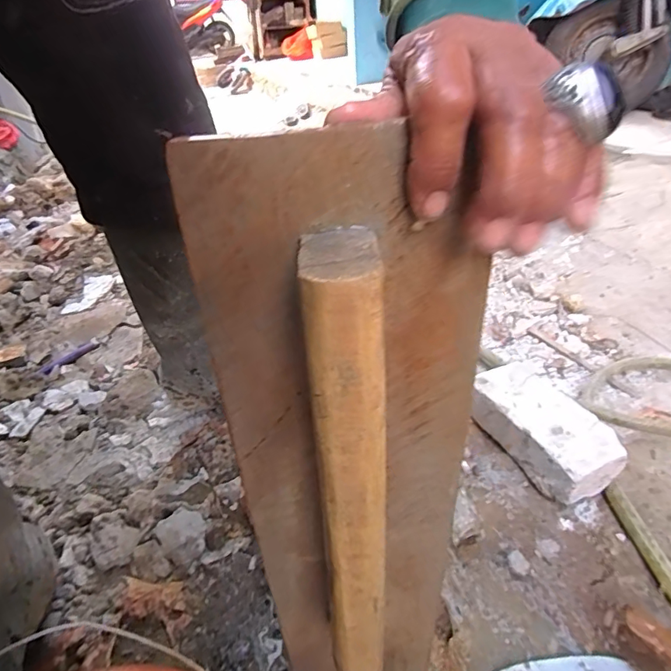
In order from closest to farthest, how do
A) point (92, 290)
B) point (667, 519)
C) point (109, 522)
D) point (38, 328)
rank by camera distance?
1. point (109, 522)
2. point (667, 519)
3. point (38, 328)
4. point (92, 290)

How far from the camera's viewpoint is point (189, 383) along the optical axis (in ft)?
2.35

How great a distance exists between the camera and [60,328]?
97.9cm

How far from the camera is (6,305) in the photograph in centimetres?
103.9

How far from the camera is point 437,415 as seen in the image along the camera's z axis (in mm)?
280

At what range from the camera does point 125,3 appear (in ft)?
1.21

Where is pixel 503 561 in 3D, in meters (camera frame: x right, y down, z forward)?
(0.199, 0.269, 0.596)

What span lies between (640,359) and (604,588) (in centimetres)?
47.9

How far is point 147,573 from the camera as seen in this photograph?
1.815 feet

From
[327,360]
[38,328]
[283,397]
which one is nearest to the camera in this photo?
[327,360]

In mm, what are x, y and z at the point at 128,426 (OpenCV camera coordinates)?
(-350, 150, 760)

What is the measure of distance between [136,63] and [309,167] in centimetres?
31.0

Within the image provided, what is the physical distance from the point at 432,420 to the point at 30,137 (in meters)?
2.74

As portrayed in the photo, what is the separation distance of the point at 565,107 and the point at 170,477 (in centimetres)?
65.1

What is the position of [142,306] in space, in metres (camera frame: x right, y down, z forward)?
(-0.274, -0.042, 0.627)

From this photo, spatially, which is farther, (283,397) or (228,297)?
(283,397)

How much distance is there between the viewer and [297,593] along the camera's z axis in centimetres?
37.2

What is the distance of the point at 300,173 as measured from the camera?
20.4cm

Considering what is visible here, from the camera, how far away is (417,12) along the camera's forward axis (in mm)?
251

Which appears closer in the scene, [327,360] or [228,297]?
[327,360]

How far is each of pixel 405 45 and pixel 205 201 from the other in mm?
122

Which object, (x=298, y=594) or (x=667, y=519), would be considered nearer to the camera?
(x=298, y=594)

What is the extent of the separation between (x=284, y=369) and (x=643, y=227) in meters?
1.25
